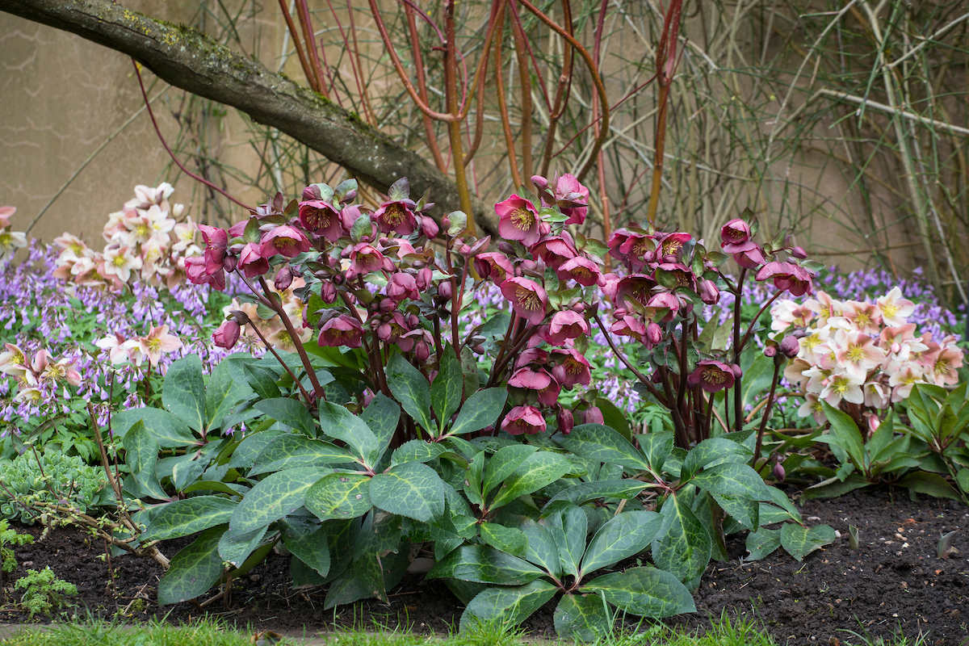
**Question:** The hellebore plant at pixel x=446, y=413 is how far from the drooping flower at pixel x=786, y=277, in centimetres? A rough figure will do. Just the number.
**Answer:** 42

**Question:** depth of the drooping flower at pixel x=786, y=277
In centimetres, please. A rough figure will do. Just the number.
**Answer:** 104

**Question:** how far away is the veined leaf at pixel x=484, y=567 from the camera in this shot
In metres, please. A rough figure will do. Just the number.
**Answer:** 0.97

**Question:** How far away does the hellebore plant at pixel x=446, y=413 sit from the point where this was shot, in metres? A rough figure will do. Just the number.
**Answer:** 1.05

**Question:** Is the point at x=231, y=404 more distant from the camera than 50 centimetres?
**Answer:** Yes

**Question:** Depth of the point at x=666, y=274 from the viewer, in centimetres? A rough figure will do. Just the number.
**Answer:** 100

